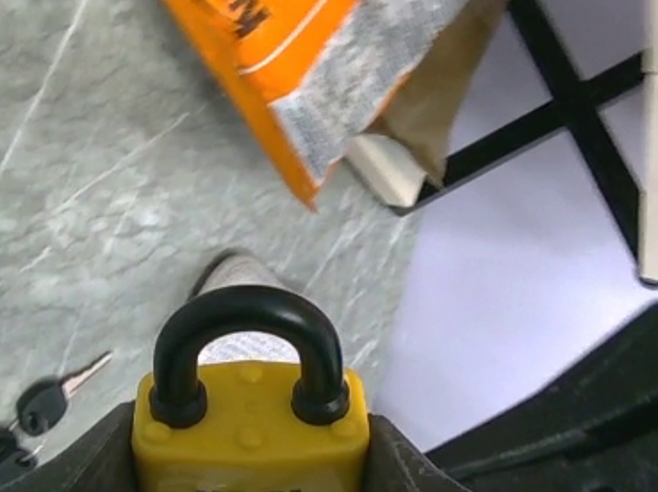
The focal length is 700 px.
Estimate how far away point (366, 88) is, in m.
0.38
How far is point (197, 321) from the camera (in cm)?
11.4
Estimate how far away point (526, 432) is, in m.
0.18
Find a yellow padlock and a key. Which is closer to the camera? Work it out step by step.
Yellow padlock: pixel (248, 450), depth ≈ 12.4 cm
Key: pixel (43, 405), depth ≈ 35.0 cm
Comparison: 12.4 < 35.0
Closer to the camera: yellow padlock
